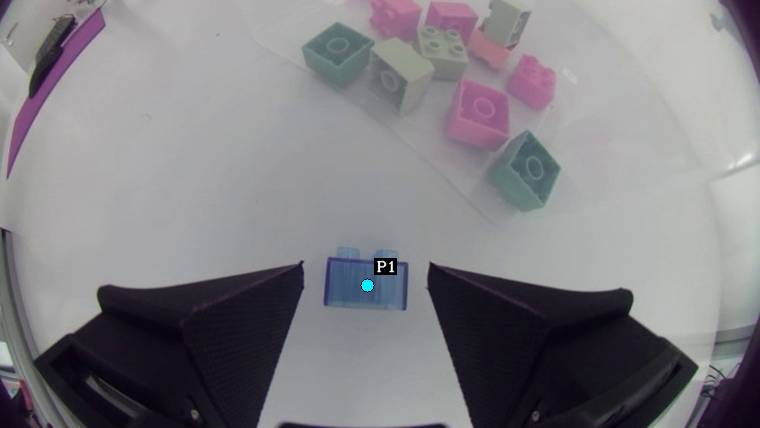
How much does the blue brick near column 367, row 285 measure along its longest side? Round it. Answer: about 3 cm
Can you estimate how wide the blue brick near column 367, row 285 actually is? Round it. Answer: about 2 cm
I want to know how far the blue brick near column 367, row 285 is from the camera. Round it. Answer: about 10 cm
